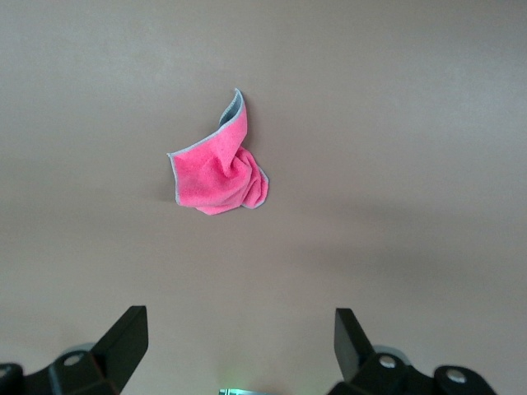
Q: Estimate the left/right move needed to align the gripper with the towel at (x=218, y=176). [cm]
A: Left 6.1 cm.
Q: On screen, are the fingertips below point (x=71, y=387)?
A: No.
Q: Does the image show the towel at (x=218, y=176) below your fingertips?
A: No.
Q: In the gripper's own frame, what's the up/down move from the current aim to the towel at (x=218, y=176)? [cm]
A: Up 5.5 cm.
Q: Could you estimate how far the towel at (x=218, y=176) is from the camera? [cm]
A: ~51.2 cm.
